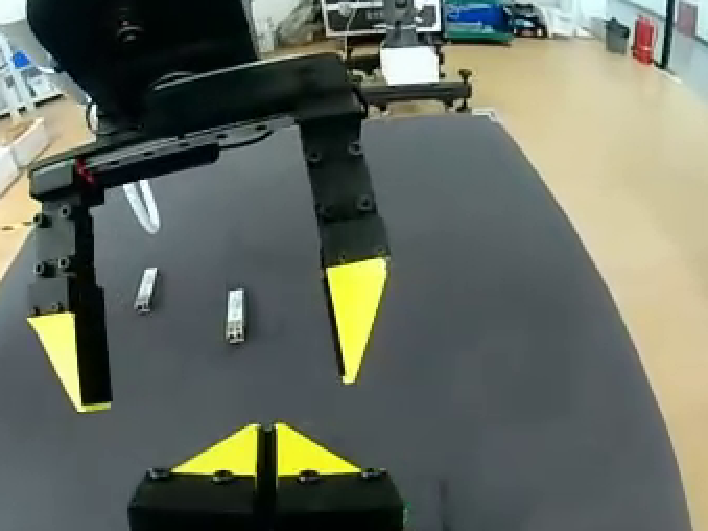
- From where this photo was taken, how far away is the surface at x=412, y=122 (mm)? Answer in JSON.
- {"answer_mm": 609}
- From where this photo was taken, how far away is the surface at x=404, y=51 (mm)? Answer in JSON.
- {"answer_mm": 2040}
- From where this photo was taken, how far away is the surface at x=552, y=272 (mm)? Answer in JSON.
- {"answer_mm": 381}
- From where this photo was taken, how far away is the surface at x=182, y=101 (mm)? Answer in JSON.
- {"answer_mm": 142}
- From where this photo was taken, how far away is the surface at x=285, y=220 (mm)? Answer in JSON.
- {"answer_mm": 464}
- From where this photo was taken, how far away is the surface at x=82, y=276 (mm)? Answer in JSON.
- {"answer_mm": 139}
